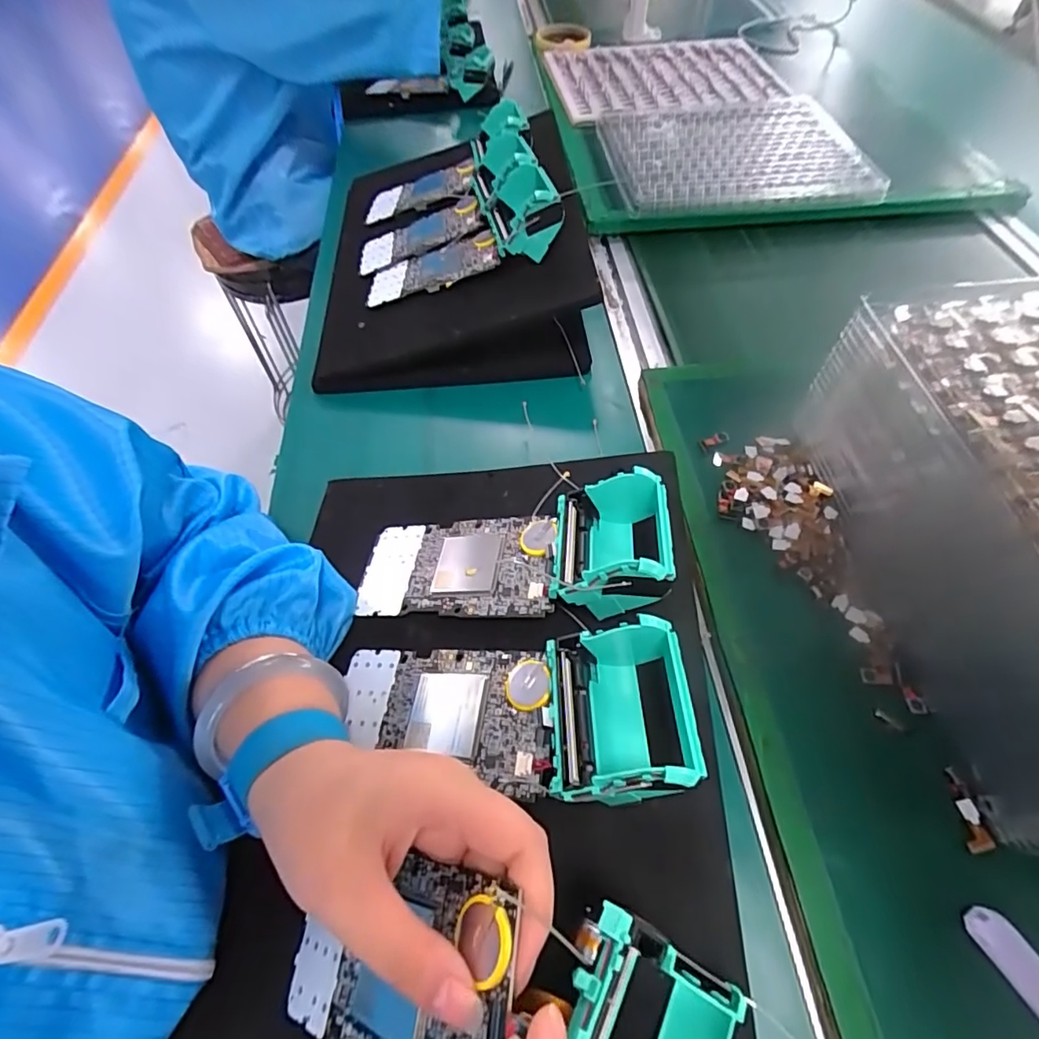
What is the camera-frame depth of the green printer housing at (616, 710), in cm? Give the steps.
Edge pixels: (641, 614), (640, 801)
True span parallel to the image plane ~ 8.1 cm
Span in pixels = sqrt((641 - 640)**2 + (801 - 614)**2) = 187 px
Focal length ~ 530 px
Distance = focal length * true span / span in pixels = 530 * 8.1 / 187 = 23.0 cm
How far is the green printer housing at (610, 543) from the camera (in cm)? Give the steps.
Edge pixels: (617, 473), (617, 615)
True span parallel to the image plane ~ 7.5 cm
Span in pixels = 615 - 473 = 142 px
Distance = focal length * true span / span in pixels = 530 * 7.5 / 142 = 28.0 cm
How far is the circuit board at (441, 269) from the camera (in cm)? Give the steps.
Edge pixels: (367, 297), (497, 248)
True span parallel to the image plane ~ 12.6 cm
Span in pixels = sqrt((497 - 367)**2 + (297 - 248)**2) = 139 px
Distance = focal length * true span / span in pixels = 530 * 12.6 / 139 = 48.0 cm
